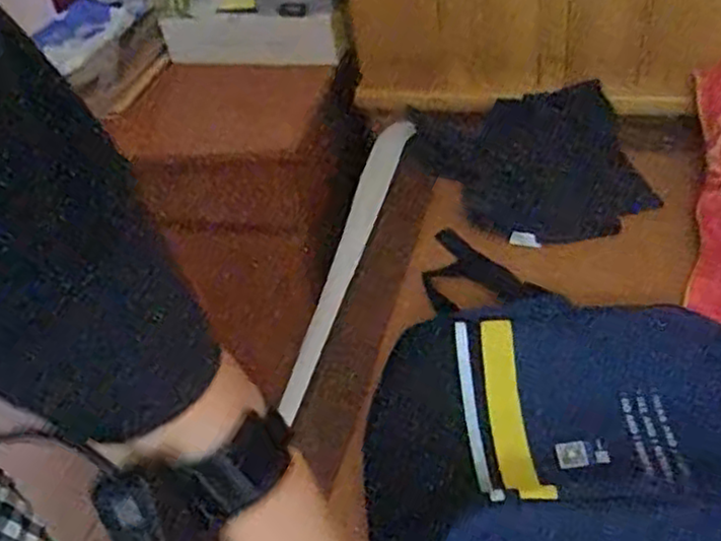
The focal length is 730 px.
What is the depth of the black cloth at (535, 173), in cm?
98.9
